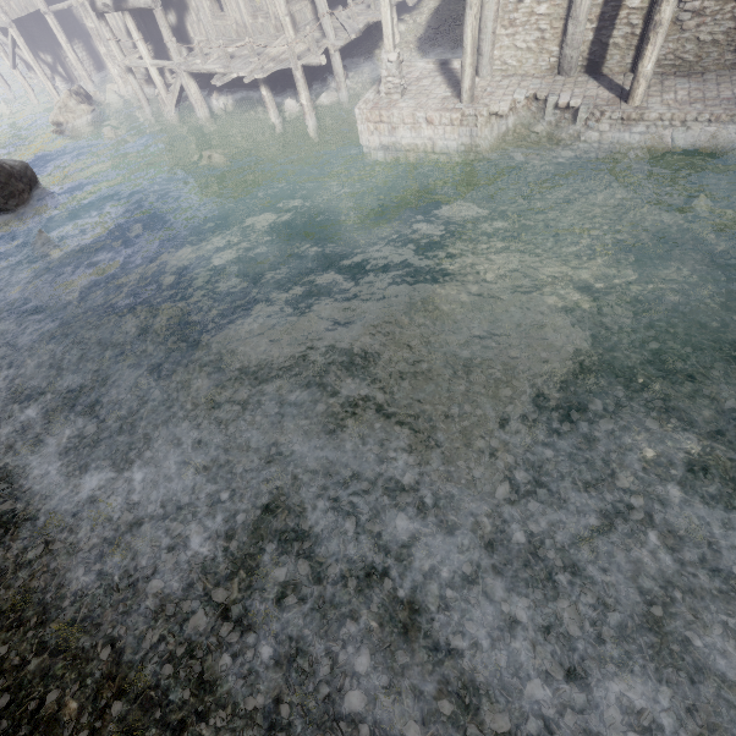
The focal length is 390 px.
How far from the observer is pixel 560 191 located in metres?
10.9

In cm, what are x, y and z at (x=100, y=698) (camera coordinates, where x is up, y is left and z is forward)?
(-423, 342, 514)

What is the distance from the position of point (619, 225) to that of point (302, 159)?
1151 cm

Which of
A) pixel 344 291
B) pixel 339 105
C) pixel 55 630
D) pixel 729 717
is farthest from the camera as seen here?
pixel 339 105

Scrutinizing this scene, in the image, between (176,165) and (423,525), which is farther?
(176,165)

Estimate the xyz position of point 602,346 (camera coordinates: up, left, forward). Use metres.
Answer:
(0.43, -4.71, 7.76)

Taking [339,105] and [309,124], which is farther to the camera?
[339,105]

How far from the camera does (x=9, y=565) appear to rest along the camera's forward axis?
21.6 ft

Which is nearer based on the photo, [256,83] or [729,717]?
[729,717]

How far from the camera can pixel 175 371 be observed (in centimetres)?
948

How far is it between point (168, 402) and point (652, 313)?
34.7ft

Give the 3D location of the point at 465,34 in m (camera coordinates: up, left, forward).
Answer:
(9.43, -2.76, 10.90)

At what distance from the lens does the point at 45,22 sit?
25.2 metres

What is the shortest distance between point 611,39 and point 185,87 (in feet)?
57.4

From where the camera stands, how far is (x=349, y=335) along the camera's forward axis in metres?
9.23

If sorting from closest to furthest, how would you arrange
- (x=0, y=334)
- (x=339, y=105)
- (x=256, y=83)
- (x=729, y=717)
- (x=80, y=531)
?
(x=729, y=717) < (x=80, y=531) < (x=0, y=334) < (x=339, y=105) < (x=256, y=83)

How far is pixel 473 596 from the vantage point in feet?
17.8

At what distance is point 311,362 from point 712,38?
14261mm

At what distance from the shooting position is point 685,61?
11.2 m

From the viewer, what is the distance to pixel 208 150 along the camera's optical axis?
1639cm

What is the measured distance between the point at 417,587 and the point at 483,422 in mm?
2951

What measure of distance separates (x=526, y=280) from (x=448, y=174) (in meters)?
5.54

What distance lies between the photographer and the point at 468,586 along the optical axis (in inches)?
218
